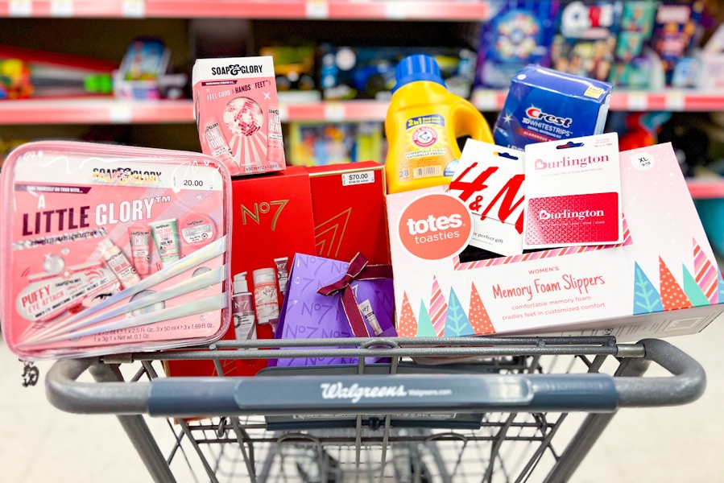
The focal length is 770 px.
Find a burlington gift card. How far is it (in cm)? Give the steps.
Pixel: (572, 192)
Endpoints: (556, 246), (589, 136)
Size in pixels = sqrt((589 - 556)**2 + (246 - 136)**2) = 115 px
Physical size ~ 11.7 cm
Distance = focal length * physical size / size in pixels = 770 * 11.7 / 115 = 78.3 cm
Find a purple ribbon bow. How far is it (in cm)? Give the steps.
Pixel: (347, 292)
Endpoints: (352, 332), (363, 255)
Size in pixels = sqrt((363 - 352)**2 + (332 - 255)**2) = 78 px
Physical size ~ 8.3 cm
Distance = focal length * physical size / size in pixels = 770 * 8.3 / 78 = 81.9 cm
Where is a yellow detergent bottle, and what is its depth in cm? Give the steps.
Pixel: (427, 127)
Endpoints: (422, 187), (430, 56)
Size in pixels = sqrt((430 - 422)**2 + (187 - 56)**2) = 131 px
Physical size ~ 15.4 cm
Distance = focal length * physical size / size in pixels = 770 * 15.4 / 131 = 90.5 cm
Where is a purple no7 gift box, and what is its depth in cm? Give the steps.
Pixel: (330, 307)
Endpoints: (277, 328), (391, 281)
Size in pixels = sqrt((391 - 277)**2 + (328 - 281)**2) = 123 px
Physical size ~ 13.3 cm
Distance = focal length * physical size / size in pixels = 770 * 13.3 / 123 = 83.3 cm
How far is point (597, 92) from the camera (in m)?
0.82
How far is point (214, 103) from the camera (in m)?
0.81
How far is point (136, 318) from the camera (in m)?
0.72
